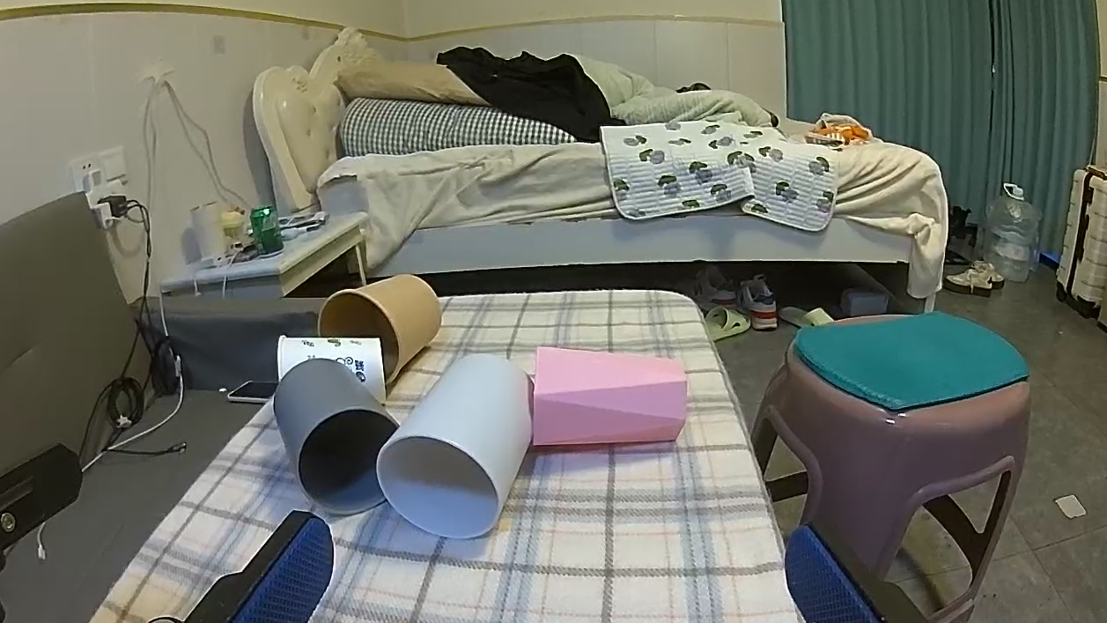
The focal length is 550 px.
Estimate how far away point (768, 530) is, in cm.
27.3
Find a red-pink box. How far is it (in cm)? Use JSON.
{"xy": [589, 395], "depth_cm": 32.7}
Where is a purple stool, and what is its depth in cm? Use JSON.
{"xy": [873, 463], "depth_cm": 45.1}
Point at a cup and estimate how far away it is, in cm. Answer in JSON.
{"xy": [447, 470], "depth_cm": 30.8}
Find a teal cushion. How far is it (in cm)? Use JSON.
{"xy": [912, 359], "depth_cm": 51.0}
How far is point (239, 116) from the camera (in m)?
1.302
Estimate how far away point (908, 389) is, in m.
0.461
